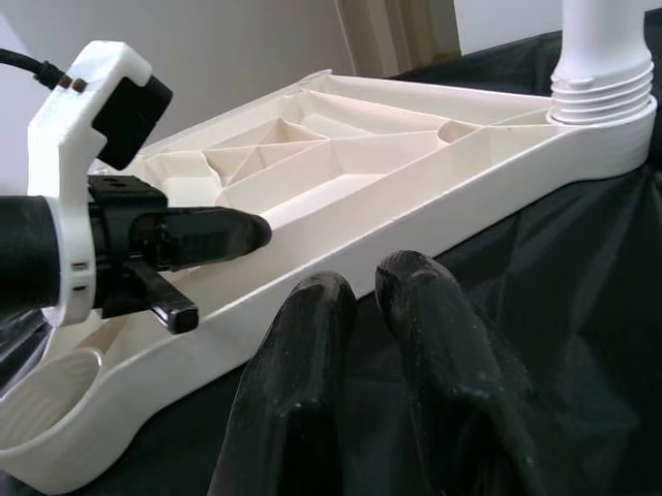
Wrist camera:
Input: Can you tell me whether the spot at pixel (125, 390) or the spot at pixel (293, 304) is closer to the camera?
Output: the spot at pixel (293, 304)
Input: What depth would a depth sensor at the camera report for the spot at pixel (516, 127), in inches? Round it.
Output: 10 inches
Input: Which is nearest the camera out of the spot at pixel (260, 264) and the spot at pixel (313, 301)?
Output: the spot at pixel (313, 301)
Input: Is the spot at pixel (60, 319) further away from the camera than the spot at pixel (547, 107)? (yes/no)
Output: no
